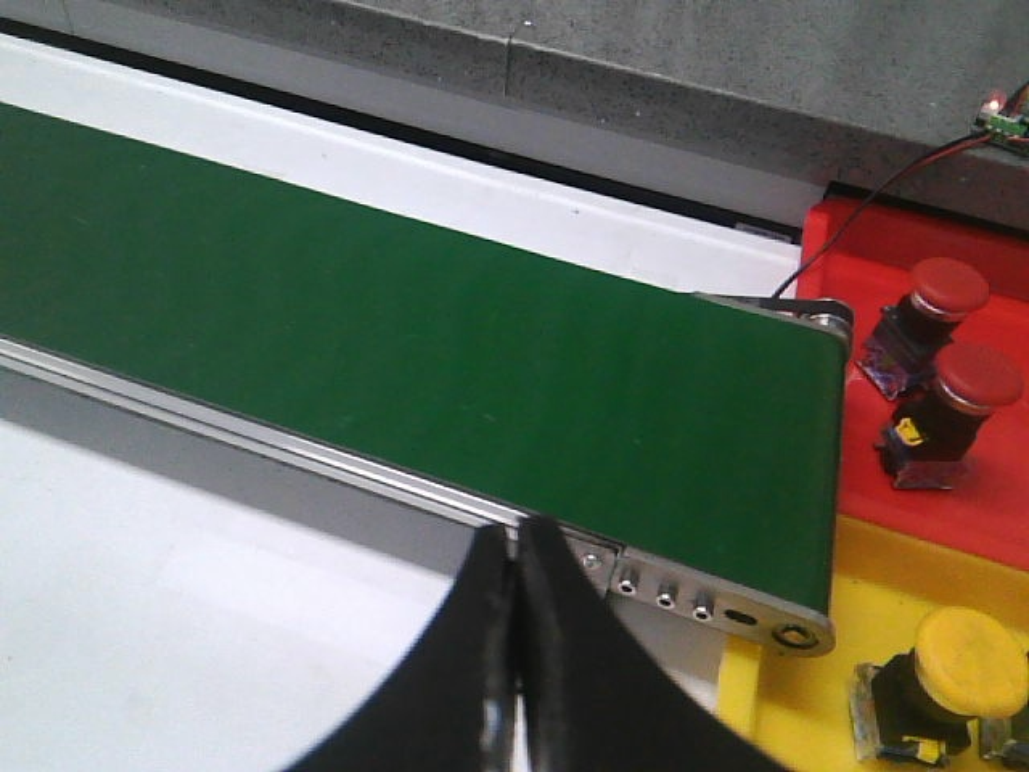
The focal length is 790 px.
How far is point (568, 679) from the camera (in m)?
0.07
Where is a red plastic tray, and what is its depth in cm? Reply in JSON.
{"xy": [981, 518], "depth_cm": 40.4}
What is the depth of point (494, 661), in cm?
7.8
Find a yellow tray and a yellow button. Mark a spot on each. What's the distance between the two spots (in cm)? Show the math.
Yellow tray: pixel (783, 703), depth ≈ 33.5 cm
Yellow button: pixel (970, 663), depth ≈ 27.2 cm
Difference across the image ≈ 5.8 cm
Depth difference = 33.5 - 27.2 = 6.3 cm
Distance = √(difference across the image² + depth difference²) = √(5.8² + 6.3²) = 8.6 cm
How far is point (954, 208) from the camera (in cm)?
48.5
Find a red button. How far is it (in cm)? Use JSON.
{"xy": [949, 285], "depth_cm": 40.6}
